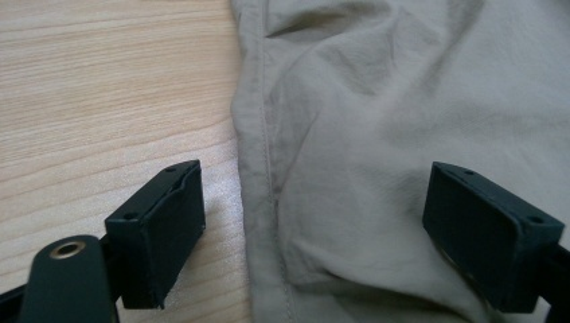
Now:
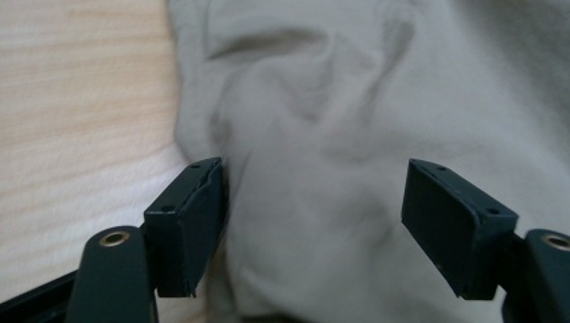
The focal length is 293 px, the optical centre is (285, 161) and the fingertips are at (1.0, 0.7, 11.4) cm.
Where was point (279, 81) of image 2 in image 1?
[338, 57]
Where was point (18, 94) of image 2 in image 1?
[94, 72]
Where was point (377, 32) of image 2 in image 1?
[442, 9]
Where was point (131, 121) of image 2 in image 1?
[195, 94]
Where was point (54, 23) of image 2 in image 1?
[128, 9]
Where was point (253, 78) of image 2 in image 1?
[312, 55]
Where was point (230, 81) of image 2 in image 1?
[289, 58]
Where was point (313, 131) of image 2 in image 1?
[372, 106]
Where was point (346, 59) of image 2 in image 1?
[408, 35]
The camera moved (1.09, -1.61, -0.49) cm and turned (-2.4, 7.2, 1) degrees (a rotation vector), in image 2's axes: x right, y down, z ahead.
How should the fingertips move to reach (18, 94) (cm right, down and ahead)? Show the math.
In image 1: (94, 72)
Lens distortion: small
Corrected for the turn = (94, 72) rotated by (2.4, -7.2, -1) degrees = (31, 53)
Disparity in y = 53 − 94 = -41 px
Pixels from centre = 53 − 161 = -108 px
Depth = (focal length × move down − pixels from centre × move ahead) ÷ disparity = (293 × (-1.61) − (-108) × (-0.49)) ÷ (-41) = (-471.73 − 52.92) ÷ (-41) = -524.65 ÷ (-41) = 12.8 cm
Right of the camera ≈ -11.8 cm
Down from the camera ≈ -3.0 cm
From the fingertips = (right, down, depth) − fingertips = (-11.8, -3.0, 12.8) − (1.0, 0.7, 11.4) = (-12.8, -3.7, 1.4) cm
Between the fingers? no
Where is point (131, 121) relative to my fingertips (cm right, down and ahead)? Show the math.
In image 1: (195, 94)
Lens distortion: small
Corrected for the turn = (195, 94) rotated by (2.4, -7.2, -1) degrees = (150, 79)
Disparity in y = 79 − 121 = -42 px
Pixels from centre = 79 − 161 = -82 px
Depth = (focal length × move down − pixels from centre × move ahead) ÷ disparity = (293 × (-1.61) − (-82) × (-0.49)) ÷ (-42) = (-471.73 − 40.18) ÷ (-42) = -511.91 ÷ (-42) = 12.2 cm
Right of the camera = (x − centre x) × depth ÷ focal length = (131 − 285) × 12.2 ÷ 293 = -6.4 cm
Down from the camera = (y − centre y) × depth ÷ focal length = (121 − 161) × 12.2 ÷ 293 = -1.7 cm
From the fingertips = (right, down, depth) − fingertips = (-6.4, -1.7, 12.2) − (1.0, 0.7, 11.4) = (-7.4, -2.4, 0.8) cm
Between the fingers? no
